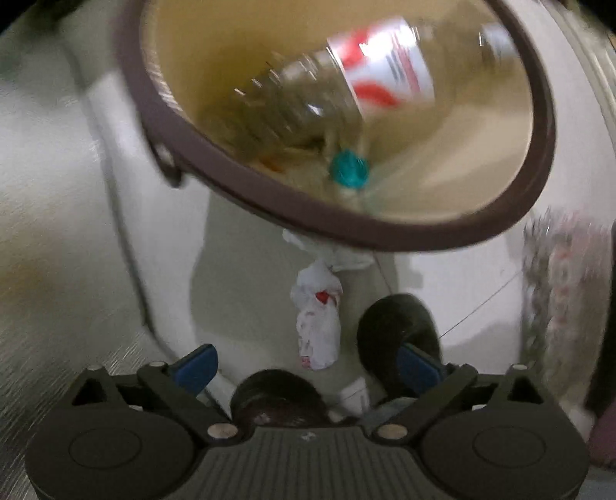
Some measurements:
I need to know: is point (67, 209) over 10 cm from the camera? (yes/no) Yes
If I'm looking through this camera, how far away is point (89, 270) in cm? No need to be exact. Tell me briefly. About 29 cm.
Please tell me whether point (248, 118) or point (240, 264) is farther from the camera. Answer in a sentence. Point (240, 264) sits farther back.
is point (149, 115) behind point (86, 206) depth-wise
(yes/no) No
Say the depth of point (211, 60). Give it in cm. No need to be exact. Tell me briefly. Estimated at 16 cm.
What is the distance between point (67, 209) and point (211, 60), measured point to point in cm? No need to be exact. Answer in a sentence. I'd say 28 cm.
